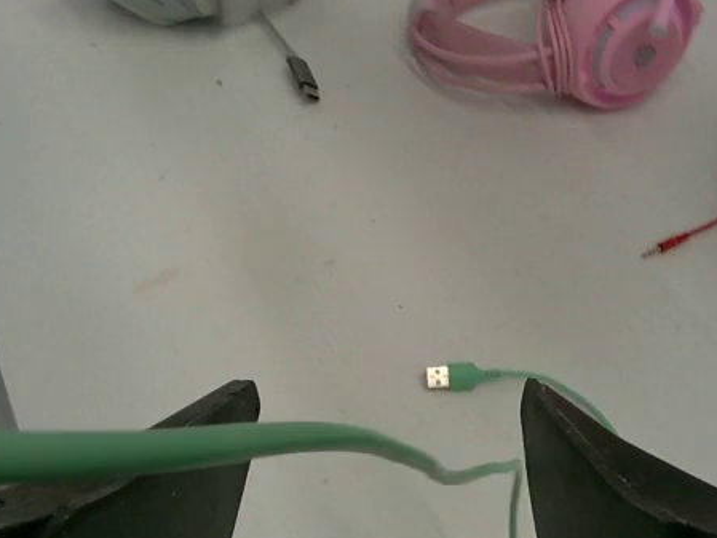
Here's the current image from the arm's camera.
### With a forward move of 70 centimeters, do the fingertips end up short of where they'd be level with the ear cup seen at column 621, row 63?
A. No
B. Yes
A

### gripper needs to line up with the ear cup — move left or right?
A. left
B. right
B

